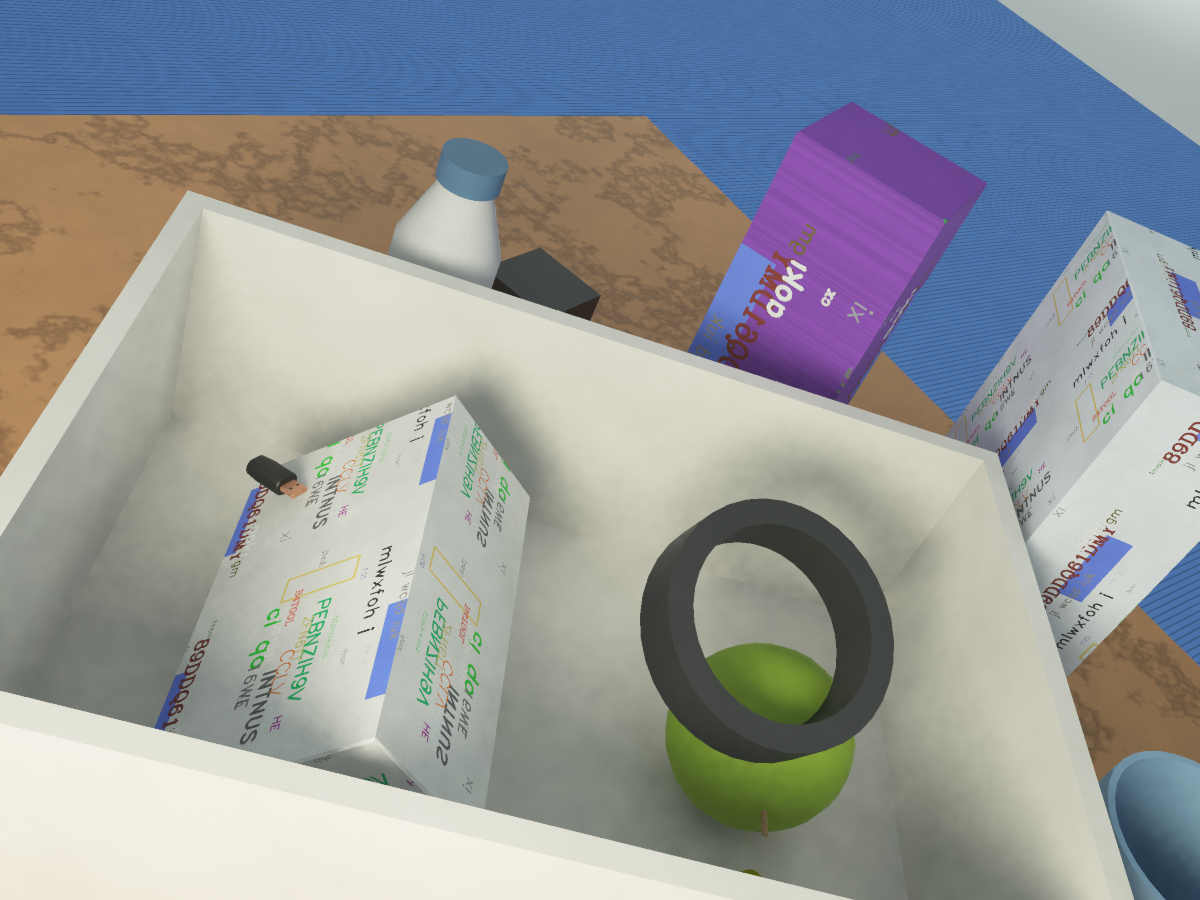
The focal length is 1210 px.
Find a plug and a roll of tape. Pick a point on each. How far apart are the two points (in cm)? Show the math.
Plug: pixel (275, 476), depth ~ 46.9 cm
Roll of tape: pixel (844, 604), depth ~ 47.5 cm
Offset in the image plane ~ 22.8 cm
Depth offset = 47.5 - 46.9 = 0.6 cm
Total distance = sqrt(offset in the image plane**2 + depth offset**2) = sqrt(22.8**2 + 0.6**2) = 22.8 cm
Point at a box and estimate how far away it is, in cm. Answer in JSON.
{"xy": [836, 254], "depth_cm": 57.1}
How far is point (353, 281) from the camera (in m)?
0.513
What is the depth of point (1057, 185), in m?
3.860
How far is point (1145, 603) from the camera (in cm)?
233.8
